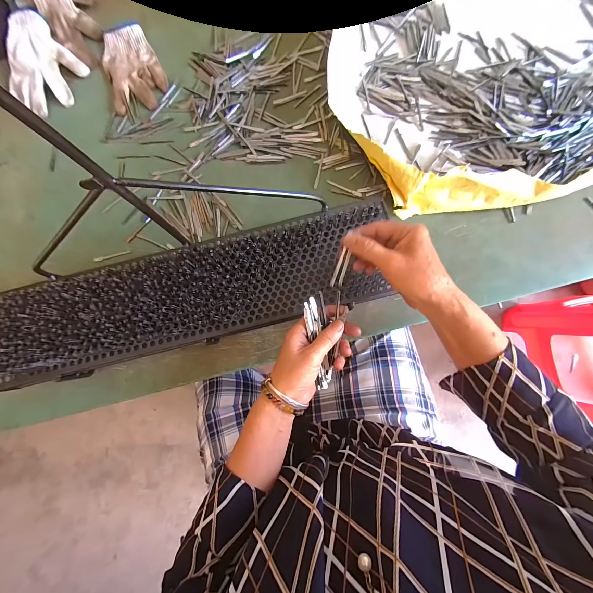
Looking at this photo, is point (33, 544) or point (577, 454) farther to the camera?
point (33, 544)

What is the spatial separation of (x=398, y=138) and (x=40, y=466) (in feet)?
5.425

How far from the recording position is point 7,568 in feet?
3.472

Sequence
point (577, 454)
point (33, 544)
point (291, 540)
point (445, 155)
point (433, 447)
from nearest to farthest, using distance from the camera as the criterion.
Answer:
point (291, 540) < point (577, 454) < point (433, 447) < point (445, 155) < point (33, 544)

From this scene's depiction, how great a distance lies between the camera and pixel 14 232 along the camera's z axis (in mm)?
487

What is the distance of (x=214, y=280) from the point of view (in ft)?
1.221

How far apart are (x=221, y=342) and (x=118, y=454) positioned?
96.8cm

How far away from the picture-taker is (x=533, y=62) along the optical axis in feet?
1.607

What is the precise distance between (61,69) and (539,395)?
92.4 centimetres

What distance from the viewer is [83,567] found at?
1016 mm

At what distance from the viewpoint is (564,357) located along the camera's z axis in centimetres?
101.2

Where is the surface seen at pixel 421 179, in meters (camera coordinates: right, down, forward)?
(0.185, -0.173, 0.387)

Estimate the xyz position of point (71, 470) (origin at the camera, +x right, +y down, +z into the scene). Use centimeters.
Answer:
(-91.0, 70.3, 105.9)

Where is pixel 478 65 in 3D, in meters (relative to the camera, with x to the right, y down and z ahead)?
(0.341, -0.434, 0.492)

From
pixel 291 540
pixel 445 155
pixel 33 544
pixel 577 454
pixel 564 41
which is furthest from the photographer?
pixel 33 544

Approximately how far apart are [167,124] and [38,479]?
57.01 inches

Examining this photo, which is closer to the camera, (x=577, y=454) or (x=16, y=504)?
(x=577, y=454)

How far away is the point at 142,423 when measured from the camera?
3.433 ft

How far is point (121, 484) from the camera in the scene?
40.41 inches

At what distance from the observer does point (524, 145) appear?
0.439 metres

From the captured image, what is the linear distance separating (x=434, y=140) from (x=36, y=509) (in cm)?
175.7

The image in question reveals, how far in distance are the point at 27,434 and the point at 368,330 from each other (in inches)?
53.47

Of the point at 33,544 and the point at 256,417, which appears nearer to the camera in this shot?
the point at 256,417
